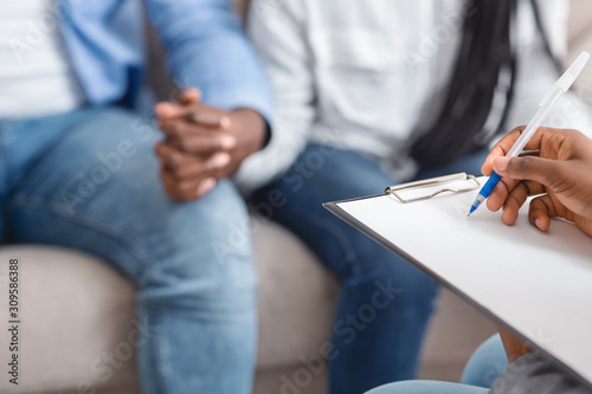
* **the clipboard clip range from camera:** 1110 mm
